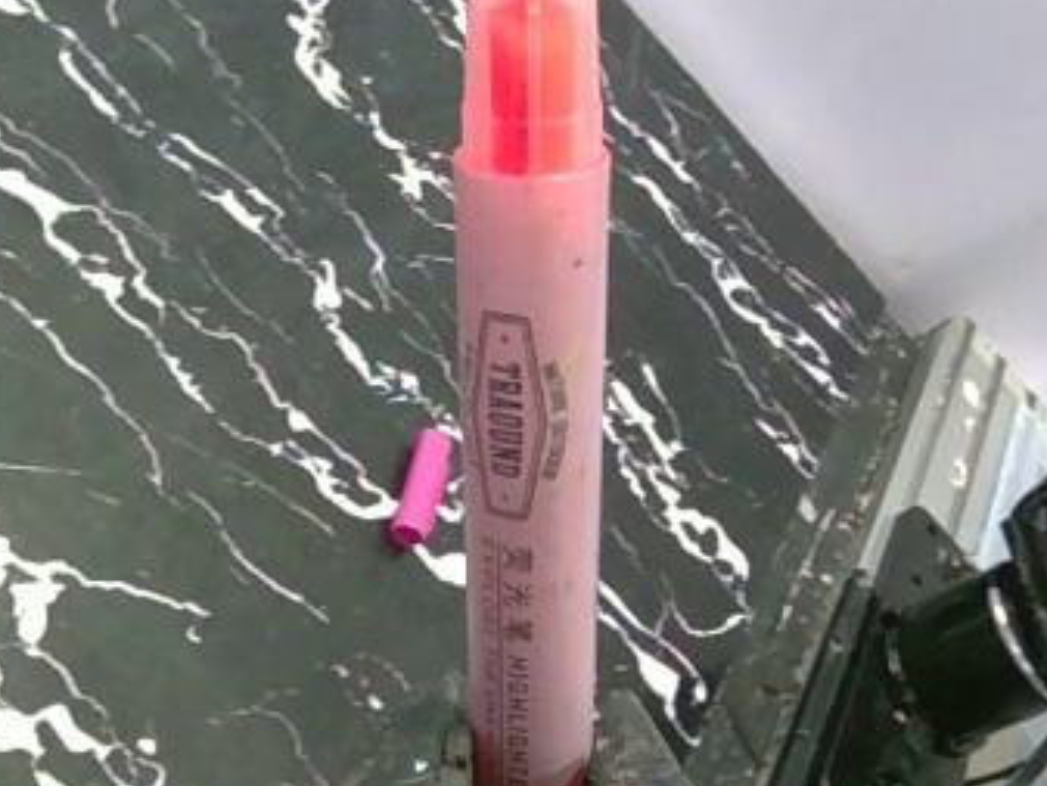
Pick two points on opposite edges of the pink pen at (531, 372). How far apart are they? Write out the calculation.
Actual size ≈ 1.0 cm
Edges: (461, 372), (601, 372)
Size in the image = 601 − 461 = 140 px
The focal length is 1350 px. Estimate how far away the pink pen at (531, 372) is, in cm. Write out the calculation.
Distance from the camera = focal length × actual size ÷ size in the image = 1350 × 1.0 ÷ 140 = 9.6 cm
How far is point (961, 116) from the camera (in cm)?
70.7
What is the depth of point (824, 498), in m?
0.604
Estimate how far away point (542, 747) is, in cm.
11.5
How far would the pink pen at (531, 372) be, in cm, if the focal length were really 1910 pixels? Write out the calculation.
Distance from the camera = focal length × actual size ÷ size in the image = 1910 × 1.0 ÷ 140 = 13.6 cm
